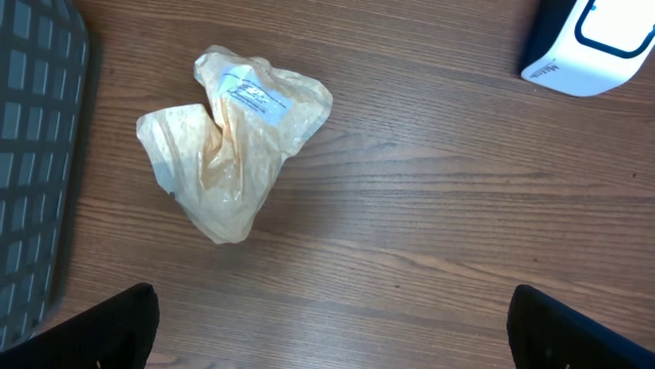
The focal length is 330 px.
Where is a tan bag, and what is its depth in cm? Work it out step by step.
Position in the image: (217, 159)
Edges: (177, 200), (269, 64)
Size in the image = √((269 - 177)² + (200 - 64)²) = 164 px
Actual size ≈ 15.9 cm
Depth = focal length · actual size / size in the image = 330 · 15.9 / 164 = 32.0 cm
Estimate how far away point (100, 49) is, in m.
0.349
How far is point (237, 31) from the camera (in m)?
0.356
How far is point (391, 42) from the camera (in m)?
0.366
